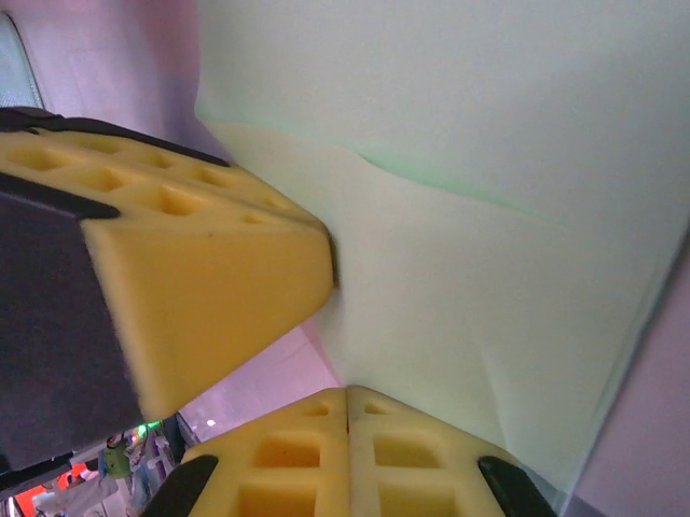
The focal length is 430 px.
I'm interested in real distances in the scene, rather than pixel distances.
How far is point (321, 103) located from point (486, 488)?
0.210 feet

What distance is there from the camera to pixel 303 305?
3.12 inches

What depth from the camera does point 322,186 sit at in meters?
0.080

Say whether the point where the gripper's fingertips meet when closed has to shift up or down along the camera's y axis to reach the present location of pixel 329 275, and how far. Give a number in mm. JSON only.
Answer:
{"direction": "up", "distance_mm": 30}

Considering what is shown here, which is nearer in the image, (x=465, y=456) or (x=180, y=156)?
(x=465, y=456)

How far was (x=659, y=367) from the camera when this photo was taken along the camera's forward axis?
4.4cm

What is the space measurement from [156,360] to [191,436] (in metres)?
0.251

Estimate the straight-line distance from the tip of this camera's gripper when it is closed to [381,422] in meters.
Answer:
0.021

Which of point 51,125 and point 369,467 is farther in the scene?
point 51,125

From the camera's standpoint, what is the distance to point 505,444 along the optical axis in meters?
0.064

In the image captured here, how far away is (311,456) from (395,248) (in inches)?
1.50

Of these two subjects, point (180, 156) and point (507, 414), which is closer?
point (507, 414)

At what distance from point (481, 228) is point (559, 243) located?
10 mm

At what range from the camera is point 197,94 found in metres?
0.109

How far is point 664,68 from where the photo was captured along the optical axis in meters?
0.036

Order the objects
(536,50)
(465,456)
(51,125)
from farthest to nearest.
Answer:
(51,125) → (465,456) → (536,50)

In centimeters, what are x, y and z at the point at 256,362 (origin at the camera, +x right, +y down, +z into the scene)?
(-2.9, 3.4, 13.9)

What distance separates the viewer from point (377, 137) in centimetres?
6.5

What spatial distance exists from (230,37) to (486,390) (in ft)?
0.277

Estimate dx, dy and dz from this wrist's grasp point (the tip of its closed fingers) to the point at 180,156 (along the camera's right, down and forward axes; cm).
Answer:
(-3.8, -5.7, 0.2)

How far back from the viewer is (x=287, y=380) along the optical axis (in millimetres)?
123

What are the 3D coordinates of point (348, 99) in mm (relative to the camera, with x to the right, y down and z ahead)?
(1, -25, 67)

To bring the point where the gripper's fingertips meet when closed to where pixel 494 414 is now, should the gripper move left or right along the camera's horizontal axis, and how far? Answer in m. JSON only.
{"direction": "right", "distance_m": 0.022}

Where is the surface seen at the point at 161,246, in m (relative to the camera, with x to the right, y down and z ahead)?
(-0.026, -0.002, 0.061)

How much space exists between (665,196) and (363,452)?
5.1 cm

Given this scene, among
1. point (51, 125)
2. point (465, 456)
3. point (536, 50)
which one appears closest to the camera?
point (536, 50)

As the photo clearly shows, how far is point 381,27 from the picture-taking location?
0.190 ft
